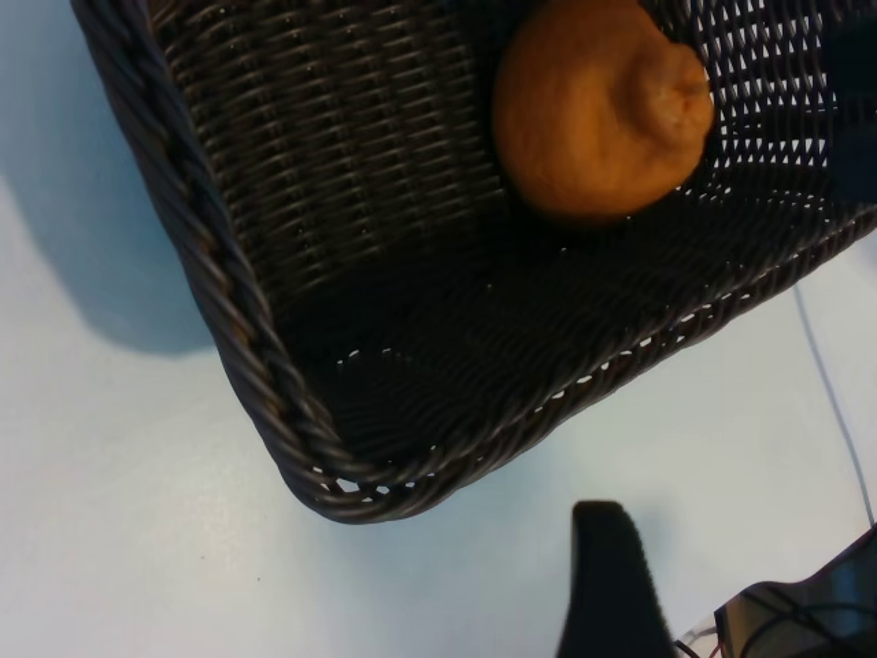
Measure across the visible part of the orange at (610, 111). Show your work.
Real size ~ 9.4 cm
Edges: (492, 111), (713, 111)
Apparent size = 713 - 492 = 221 px
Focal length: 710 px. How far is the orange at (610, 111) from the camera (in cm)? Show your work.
Distance from the camera = focal length * real size / apparent size = 710 * 9.4 / 221 = 30.2 cm
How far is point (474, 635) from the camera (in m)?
0.37
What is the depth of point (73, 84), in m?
0.24
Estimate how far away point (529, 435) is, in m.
0.24
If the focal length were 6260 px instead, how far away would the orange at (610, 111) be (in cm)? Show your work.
Distance from the camera = focal length * real size / apparent size = 6260 * 9.4 / 221 = 266.3 cm
